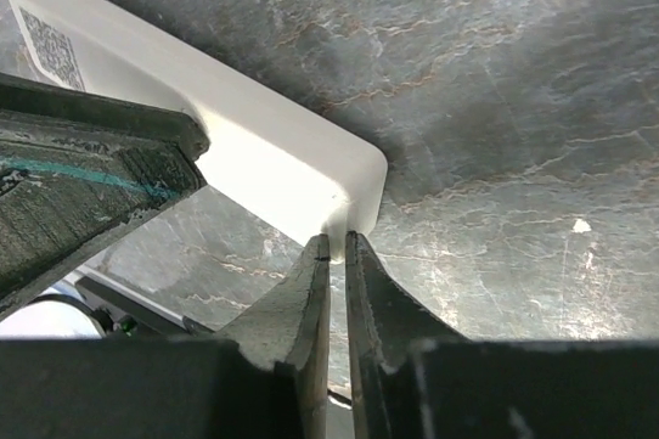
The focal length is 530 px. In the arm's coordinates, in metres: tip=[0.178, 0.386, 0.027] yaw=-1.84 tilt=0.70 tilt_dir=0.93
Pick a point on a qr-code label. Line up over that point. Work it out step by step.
Qr-code label: at (54, 48)
Spot straight below the gripper: (375, 210)
Error right in the picture ~ -0.123 m
Error up in the picture ~ 0.030 m
Picture right, in the arm's axes = (cos(yaw), sin(yaw)) = (cos(-1.84), sin(-1.84)) = (-0.266, -0.964)
Picture up, in the arm's axes = (-sin(yaw), cos(yaw)) = (0.964, -0.266)
Move = error right * picture right + error up * picture up = -0.123 * (-0.266, -0.964) + 0.030 * (0.964, -0.266) = (0.062, 0.111) m
Goal = tip + move = (0.178, 0.386) + (0.062, 0.111) = (0.240, 0.497) m
Distance to move = sqrt(0.062**2 + 0.111**2) = 0.127 m
Lined up to begin with (within 0.02 m)? 0.127 >= 0.02, so no
